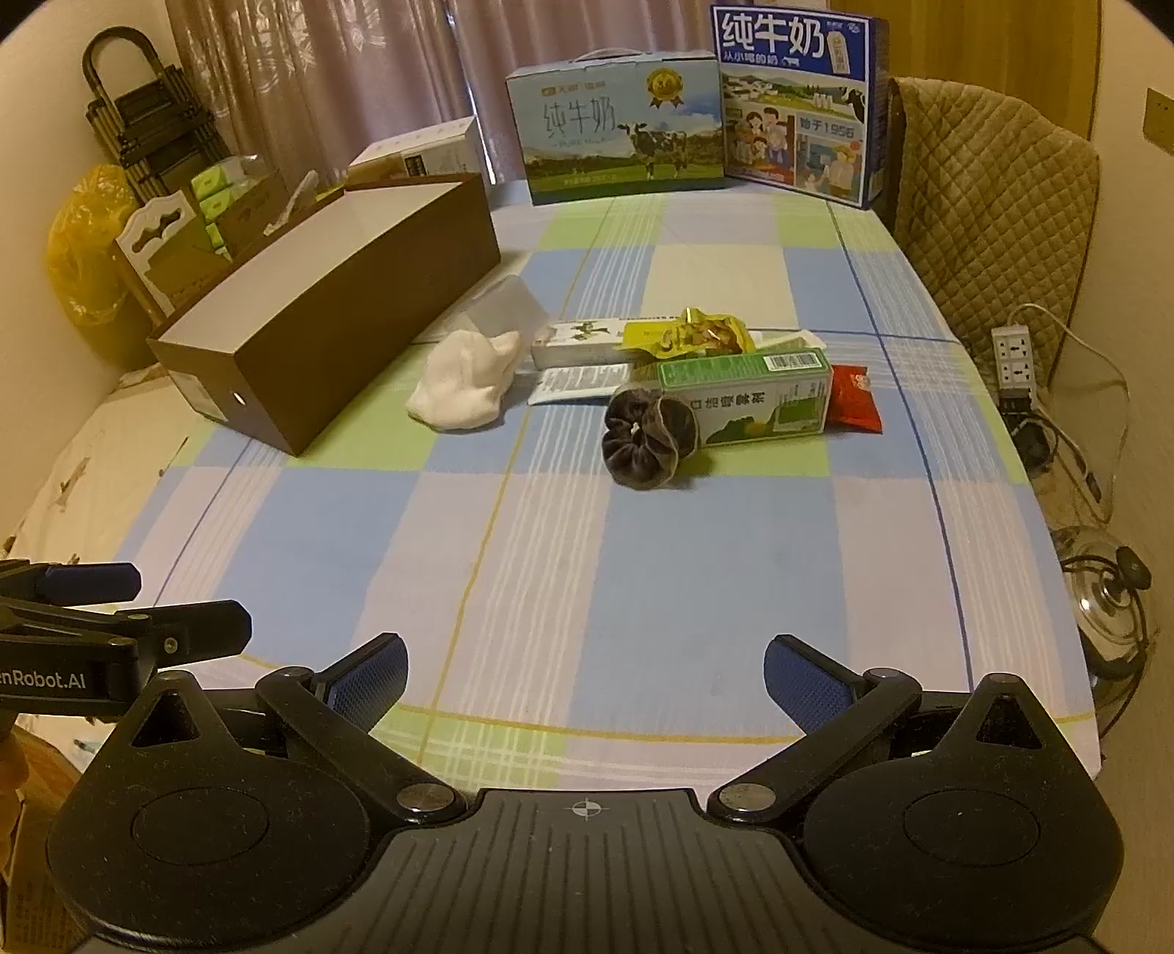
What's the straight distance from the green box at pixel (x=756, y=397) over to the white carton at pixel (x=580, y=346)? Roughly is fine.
Approximately 16 cm.
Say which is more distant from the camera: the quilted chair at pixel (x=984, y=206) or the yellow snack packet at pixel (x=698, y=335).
The quilted chair is further.
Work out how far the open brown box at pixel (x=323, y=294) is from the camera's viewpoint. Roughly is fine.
Looks like 40 cm.
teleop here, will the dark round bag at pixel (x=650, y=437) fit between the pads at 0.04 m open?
no
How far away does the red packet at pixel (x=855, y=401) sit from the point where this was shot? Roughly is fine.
36 cm, roughly.
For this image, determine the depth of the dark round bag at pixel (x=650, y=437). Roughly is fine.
Its depth is about 34 cm.
